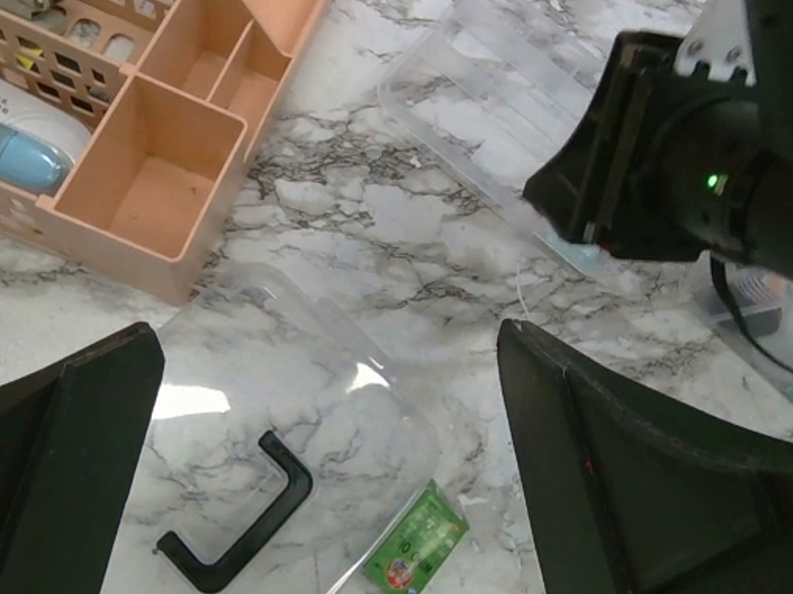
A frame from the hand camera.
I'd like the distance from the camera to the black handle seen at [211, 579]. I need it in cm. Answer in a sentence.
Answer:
In camera coordinates, the black handle seen at [211, 579] has a depth of 30.3 centimetres.
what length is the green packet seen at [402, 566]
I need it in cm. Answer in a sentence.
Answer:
The longest visible dimension of the green packet seen at [402, 566] is 5.6 centimetres.
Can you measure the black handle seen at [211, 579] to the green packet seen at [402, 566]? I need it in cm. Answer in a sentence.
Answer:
The distance separating the black handle seen at [211, 579] and the green packet seen at [402, 566] is roughly 10.0 centimetres.
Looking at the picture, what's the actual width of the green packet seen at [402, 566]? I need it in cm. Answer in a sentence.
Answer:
The green packet seen at [402, 566] measures 3.3 centimetres across.
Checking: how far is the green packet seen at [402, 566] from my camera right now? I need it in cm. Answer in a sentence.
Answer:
The camera sees the green packet seen at [402, 566] at a depth of 32.7 centimetres.
